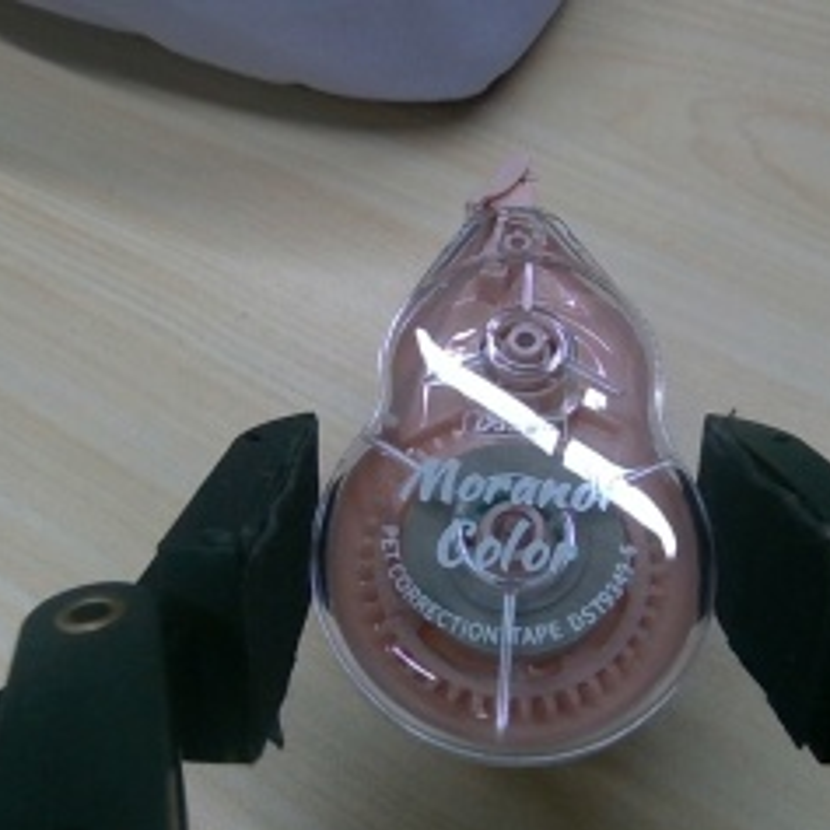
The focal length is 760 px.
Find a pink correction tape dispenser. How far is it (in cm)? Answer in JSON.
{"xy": [513, 558], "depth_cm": 8.4}
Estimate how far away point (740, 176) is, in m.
0.183
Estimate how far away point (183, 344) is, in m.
0.165
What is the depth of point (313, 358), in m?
0.162
